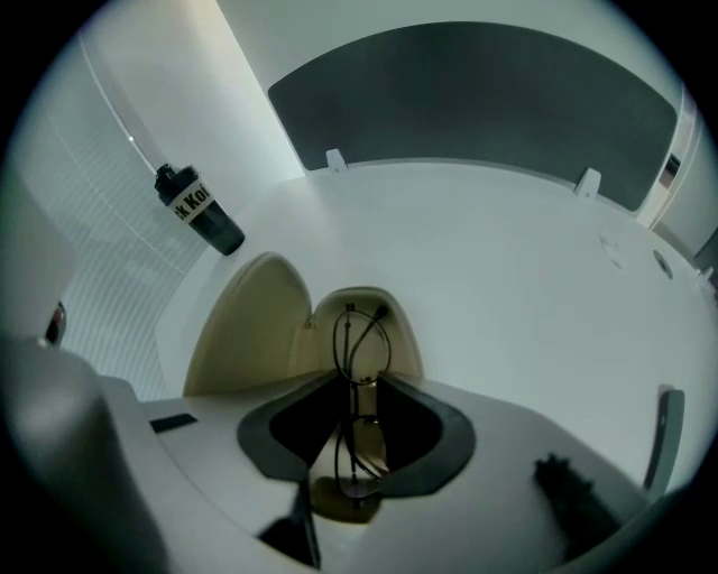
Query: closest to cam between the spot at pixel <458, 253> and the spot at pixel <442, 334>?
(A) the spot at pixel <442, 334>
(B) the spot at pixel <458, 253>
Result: (A)
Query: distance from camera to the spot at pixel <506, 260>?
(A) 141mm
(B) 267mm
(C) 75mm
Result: (A)
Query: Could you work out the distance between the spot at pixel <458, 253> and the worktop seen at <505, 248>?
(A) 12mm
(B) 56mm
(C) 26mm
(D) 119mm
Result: (B)
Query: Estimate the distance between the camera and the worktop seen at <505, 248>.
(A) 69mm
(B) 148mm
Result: (B)
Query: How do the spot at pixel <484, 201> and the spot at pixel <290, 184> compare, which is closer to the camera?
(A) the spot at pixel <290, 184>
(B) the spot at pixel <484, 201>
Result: (B)
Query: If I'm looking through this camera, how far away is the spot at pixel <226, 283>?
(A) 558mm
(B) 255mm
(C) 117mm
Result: (B)
